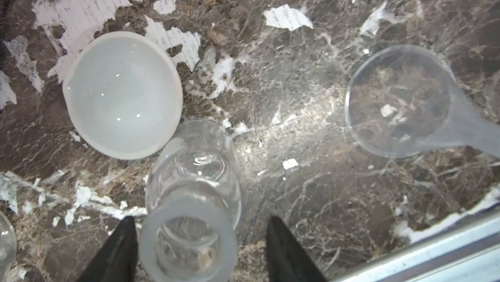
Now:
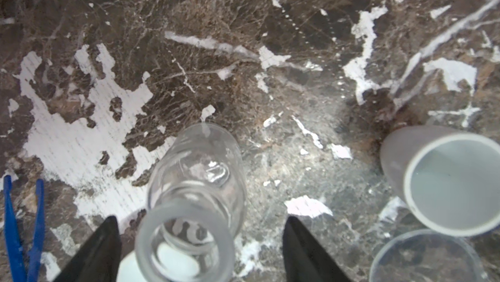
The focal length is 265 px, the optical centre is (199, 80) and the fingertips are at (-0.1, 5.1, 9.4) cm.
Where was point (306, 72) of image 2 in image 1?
out of view
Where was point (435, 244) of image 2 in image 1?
[413, 62]
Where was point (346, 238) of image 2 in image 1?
[324, 55]
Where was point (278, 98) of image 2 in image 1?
out of view
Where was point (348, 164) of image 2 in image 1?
out of view
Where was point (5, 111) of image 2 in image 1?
out of view
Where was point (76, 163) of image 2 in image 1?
out of view
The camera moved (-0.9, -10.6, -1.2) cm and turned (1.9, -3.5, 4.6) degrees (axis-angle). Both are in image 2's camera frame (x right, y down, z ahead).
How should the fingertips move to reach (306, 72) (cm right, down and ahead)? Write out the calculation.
In image 1: out of view, so can't triangulate
Depth by eye ≈ 15.3 cm
Right of the camera = (x - centre x) · depth / focal length = (306 - 199) · 15.3 / 265 = 6.2 cm
Down from the camera = (y - centre y) · depth / focal length = (72 - 80) · 15.3 / 265 = -0.5 cm
From the fingertips = (right, down, depth) - fingertips = (6.2, -0.5, 15.3) - (-0.1, 5.1, 9.4) = (6.3, -5.6, 5.9) cm
Between the fingers? no
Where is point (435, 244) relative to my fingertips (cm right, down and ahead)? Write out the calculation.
In image 1: (413, 62)
Lens distortion: small
Without the rotation = (413, 62) rotated by (-1.9, 3.5, -4.6) degrees = (439, 51)
Parallax in y = 51 - 244 = -193 px
Pixels from centre = 51 - 80 = -29 px
Depth = (focal length · move down - pixels from centre · move ahead) / parallax = (265 · (-10.6) - (-29) · (-1.2)) / (-193) = (-2809 - 34.8) / (-193) = -2843.8 / (-193) = 14.7 cm
Right of the camera ≈ 13.2 cm
Down from the camera ≈ 8.5 cm
From the fingertips = (right, down, depth) - fingertips = (13.2, 8.5, 14.7) - (-0.1, 5.1, 9.4) = (13.3, 3.4, 5.3) cm
Between the fingers? no
